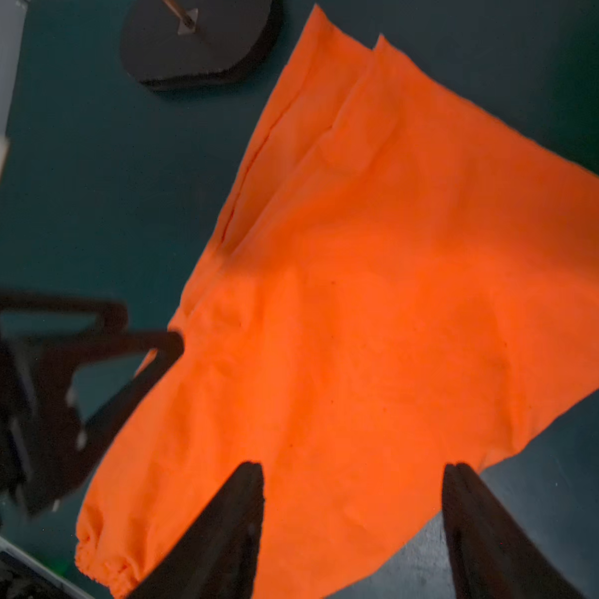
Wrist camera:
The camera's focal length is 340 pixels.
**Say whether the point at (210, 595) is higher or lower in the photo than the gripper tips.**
lower

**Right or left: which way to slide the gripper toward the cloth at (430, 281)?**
right

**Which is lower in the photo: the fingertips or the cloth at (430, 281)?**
the fingertips

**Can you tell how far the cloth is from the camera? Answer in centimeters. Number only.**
26.4

